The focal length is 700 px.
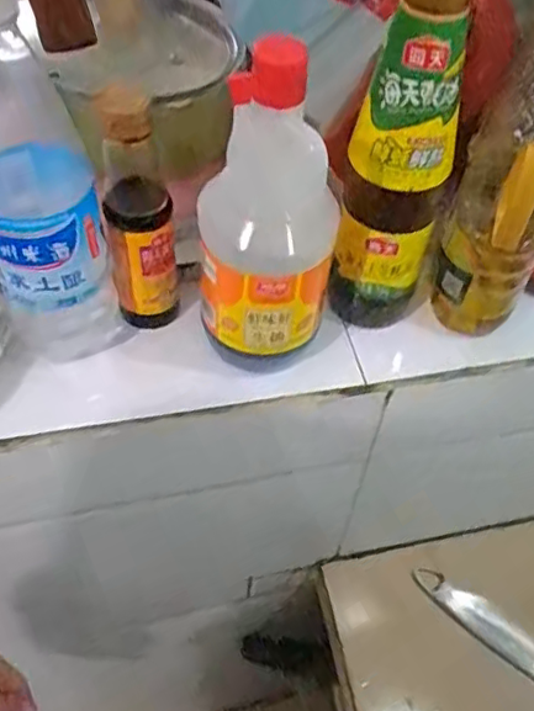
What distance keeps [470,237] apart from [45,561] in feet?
1.487

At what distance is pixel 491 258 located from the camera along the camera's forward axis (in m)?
0.487

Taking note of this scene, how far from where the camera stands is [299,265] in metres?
0.430

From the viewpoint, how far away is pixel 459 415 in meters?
0.579

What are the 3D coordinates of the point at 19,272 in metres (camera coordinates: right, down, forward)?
(-0.149, -0.050, 0.437)

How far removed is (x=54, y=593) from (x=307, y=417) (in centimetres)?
33.8

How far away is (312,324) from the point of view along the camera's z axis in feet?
1.582

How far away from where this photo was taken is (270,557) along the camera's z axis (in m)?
0.739

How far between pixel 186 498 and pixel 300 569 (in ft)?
0.819

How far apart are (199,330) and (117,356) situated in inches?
2.48

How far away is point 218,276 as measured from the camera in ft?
1.449

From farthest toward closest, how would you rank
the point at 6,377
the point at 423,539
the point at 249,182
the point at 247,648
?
1. the point at 247,648
2. the point at 423,539
3. the point at 6,377
4. the point at 249,182

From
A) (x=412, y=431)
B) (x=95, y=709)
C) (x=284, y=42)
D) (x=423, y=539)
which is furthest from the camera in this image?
(x=95, y=709)

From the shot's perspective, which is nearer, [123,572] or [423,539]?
[123,572]

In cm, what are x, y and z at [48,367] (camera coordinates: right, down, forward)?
(-15.1, 0.9, 49.7)

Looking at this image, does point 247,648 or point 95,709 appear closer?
point 247,648

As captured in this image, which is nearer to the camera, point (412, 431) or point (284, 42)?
point (284, 42)

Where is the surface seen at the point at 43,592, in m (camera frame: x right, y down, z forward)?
(-0.214, 0.228, 0.678)

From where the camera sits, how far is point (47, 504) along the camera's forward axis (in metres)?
0.553

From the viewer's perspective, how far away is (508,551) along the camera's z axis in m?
0.814

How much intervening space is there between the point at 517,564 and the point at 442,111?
59.7 centimetres

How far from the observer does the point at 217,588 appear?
0.773m
